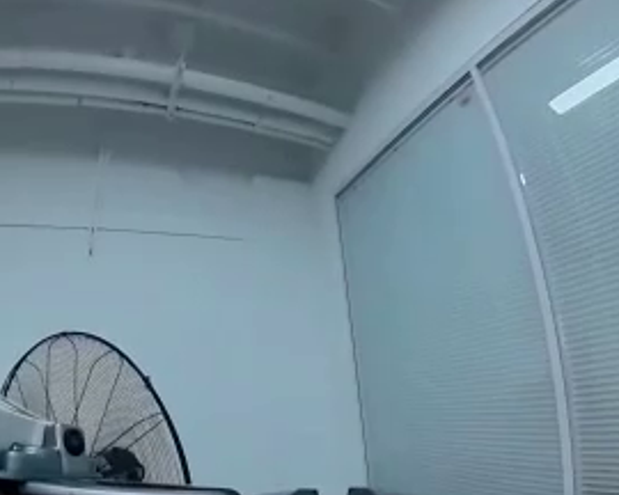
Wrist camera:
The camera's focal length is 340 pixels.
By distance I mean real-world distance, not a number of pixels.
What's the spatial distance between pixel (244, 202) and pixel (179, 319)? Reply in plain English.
Around 0.80 m.

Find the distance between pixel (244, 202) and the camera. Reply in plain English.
Maybe 2.10 m.

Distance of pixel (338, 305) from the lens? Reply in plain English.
It's 1.98 m away.

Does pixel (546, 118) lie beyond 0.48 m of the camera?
yes

